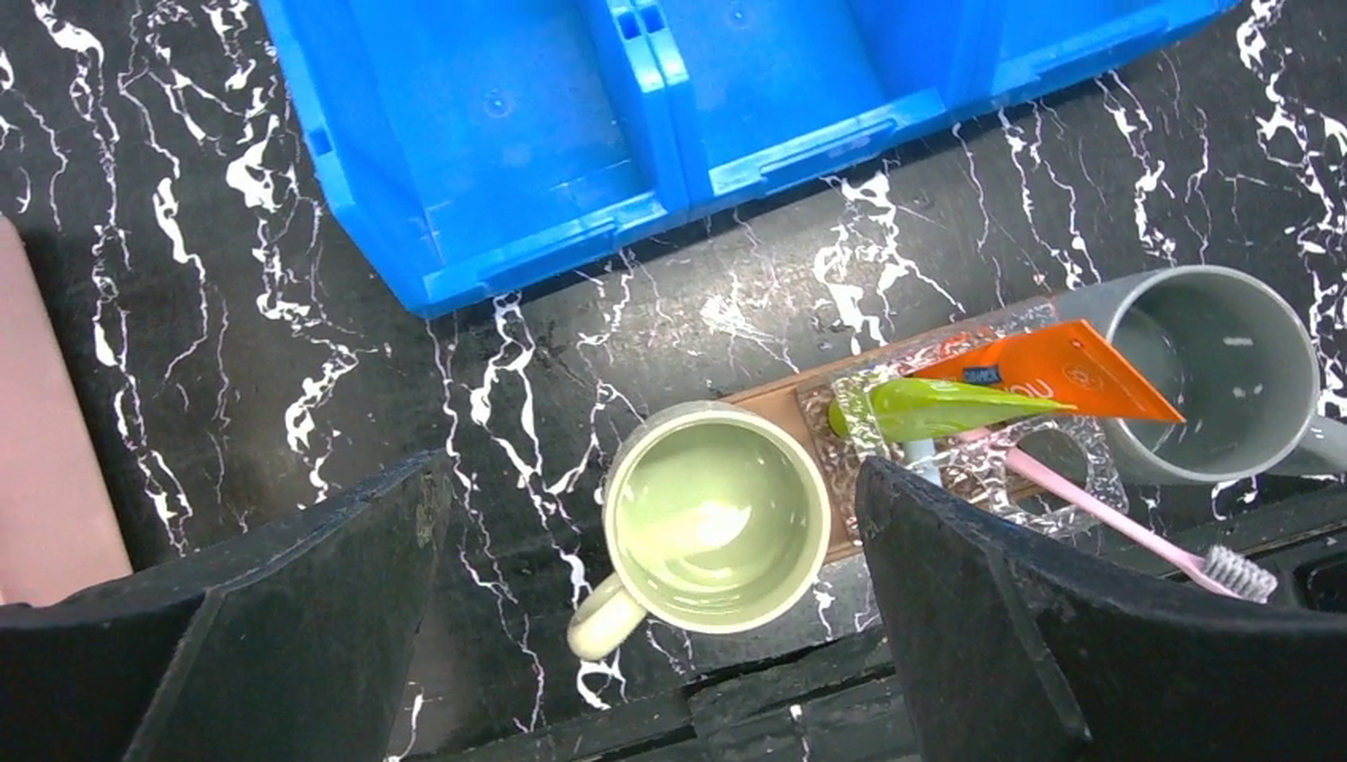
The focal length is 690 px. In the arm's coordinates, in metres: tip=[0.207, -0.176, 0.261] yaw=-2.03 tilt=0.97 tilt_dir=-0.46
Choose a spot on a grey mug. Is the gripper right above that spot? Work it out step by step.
Grey mug: pixel (1215, 373)
Going straight down, the gripper lands at: (653, 458)
Offset right in the image ≈ 0.270 m
Offset up in the image ≈ 0.042 m
Image right, in the arm's axes = (cos(yaw), sin(yaw)) = (cos(-2.03), sin(-2.03)) = (-0.443, -0.896)
Image up, in the arm's axes = (-sin(yaw), cos(yaw)) = (0.896, -0.443)
Move = offset right × image right + offset up × image up = 0.270 × (-0.443, -0.896) + 0.042 × (0.896, -0.443) = (-0.082, -0.261) m
New position = tip + move = (0.207, -0.176) + (-0.082, -0.261) = (0.125, -0.437) m
Length of the move = √((-0.082)² + (-0.261)²) = 0.274 m
Lined up (within 0.02 m)? 0.274 ≥ 0.02, so no
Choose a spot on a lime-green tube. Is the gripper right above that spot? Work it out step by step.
Lime-green tube: pixel (937, 405)
Going straight down, the gripper lands at: (653, 458)
Offset right in the image ≈ 0.097 m
Offset up in the image ≈ 0.020 m
Image right, in the arm's axes = (cos(yaw), sin(yaw)) = (cos(-2.03), sin(-2.03)) = (-0.443, -0.896)
Image up, in the arm's axes = (-sin(yaw), cos(yaw)) = (0.896, -0.443)
Move = offset right × image right + offset up × image up = 0.097 × (-0.443, -0.896) + 0.020 × (0.896, -0.443) = (-0.025, -0.096) m
New position = tip + move = (0.207, -0.176) + (-0.025, -0.096) = (0.182, -0.272) m
Length of the move = √((-0.025)² + (-0.096)²) = 0.099 m
Lined up (within 0.02 m)? 0.099 ≥ 0.02, so no
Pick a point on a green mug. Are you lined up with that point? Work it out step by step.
Green mug: pixel (718, 516)
Going straight down, the gripper lands at: (653, 458)
Offset right in the image ≈ 0.033 m
Offset up in the image ≈ -0.029 m
Image right, in the arm's axes = (cos(yaw), sin(yaw)) = (cos(-2.03), sin(-2.03)) = (-0.443, -0.896)
Image up, in the arm's axes = (-sin(yaw), cos(yaw)) = (0.896, -0.443)
Move = offset right × image right + offset up × image up = 0.033 × (-0.443, -0.896) + (-0.029) × (0.896, -0.443) = (-0.041, -0.017) m
New position = tip + move = (0.207, -0.176) + (-0.041, -0.017) = (0.166, -0.193) m
Length of the move = √((-0.041)² + (-0.017)²) = 0.044 m
Lined up (within 0.02 m)? 0.044 ≥ 0.02, so no
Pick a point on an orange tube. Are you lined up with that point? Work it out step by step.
Orange tube: pixel (1080, 369)
Going straight down, the gripper lands at: (653, 458)
Offset right in the image ≈ 0.143 m
Offset up in the image ≈ 0.033 m
Image right, in the arm's axes = (cos(yaw), sin(yaw)) = (cos(-2.03), sin(-2.03)) = (-0.443, -0.896)
Image up, in the arm's axes = (-sin(yaw), cos(yaw)) = (0.896, -0.443)
Move = offset right × image right + offset up × image up = 0.143 × (-0.443, -0.896) + 0.033 × (0.896, -0.443) = (-0.034, -0.143) m
New position = tip + move = (0.207, -0.176) + (-0.034, -0.143) = (0.173, -0.319) m
Length of the move = √((-0.034)² + (-0.143)²) = 0.147 m
Lined up (within 0.02 m)? 0.147 ≥ 0.02, so no
